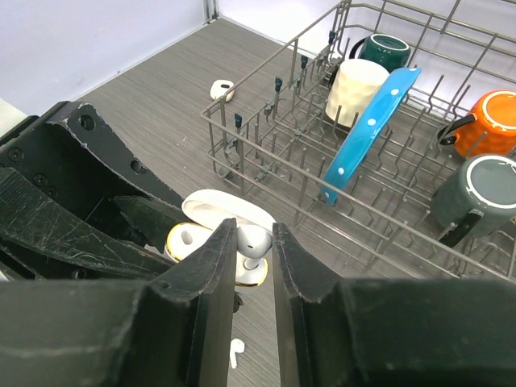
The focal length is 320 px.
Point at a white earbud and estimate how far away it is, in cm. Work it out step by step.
Location: (254, 239)
Endpoints: (254, 224), (254, 258)
Apparent size = 258 − 224 = 34 px
Physical size ≈ 1.6 cm
Depth = focal length × physical size / apparent size = 320 × 1.6 / 34 = 15.1 cm
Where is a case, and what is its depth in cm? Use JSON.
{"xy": [187, 240], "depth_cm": 16.1}
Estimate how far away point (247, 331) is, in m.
0.390
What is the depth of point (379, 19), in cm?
60.4
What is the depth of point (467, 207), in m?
0.374
